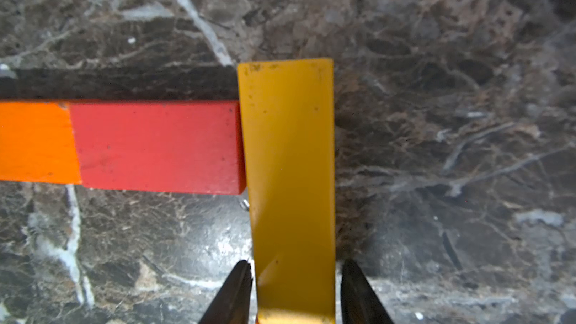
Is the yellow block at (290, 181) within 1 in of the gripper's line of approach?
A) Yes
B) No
B
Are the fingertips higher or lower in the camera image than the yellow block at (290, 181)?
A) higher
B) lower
B
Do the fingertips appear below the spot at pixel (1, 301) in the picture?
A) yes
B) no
B
